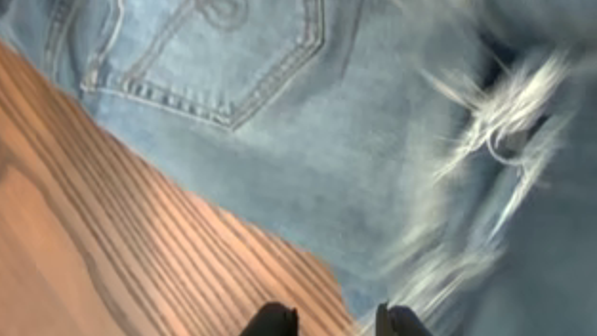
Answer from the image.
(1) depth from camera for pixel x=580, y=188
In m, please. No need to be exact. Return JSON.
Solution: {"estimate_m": 0.25}
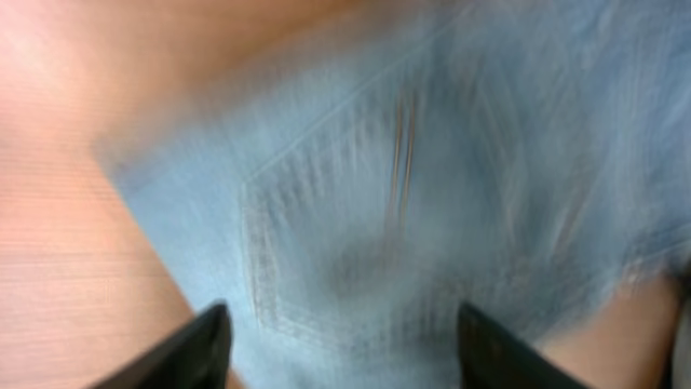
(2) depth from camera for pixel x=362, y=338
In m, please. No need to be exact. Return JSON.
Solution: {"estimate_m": 0.25}
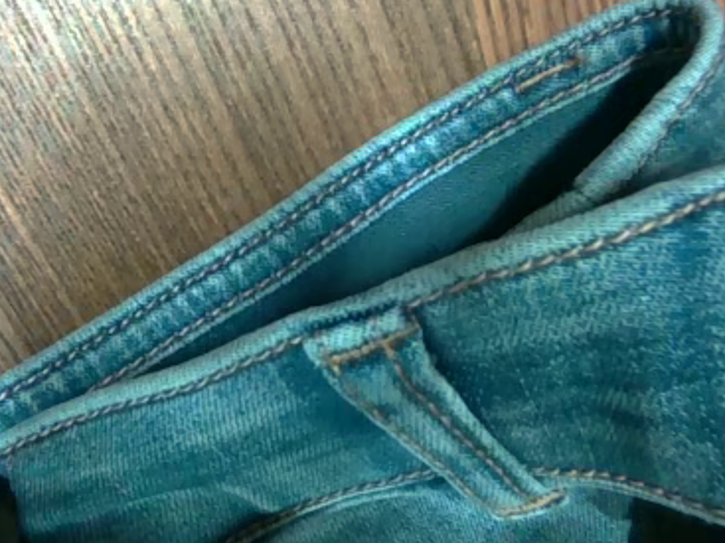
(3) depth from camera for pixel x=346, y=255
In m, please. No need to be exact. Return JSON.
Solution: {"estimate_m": 0.10}
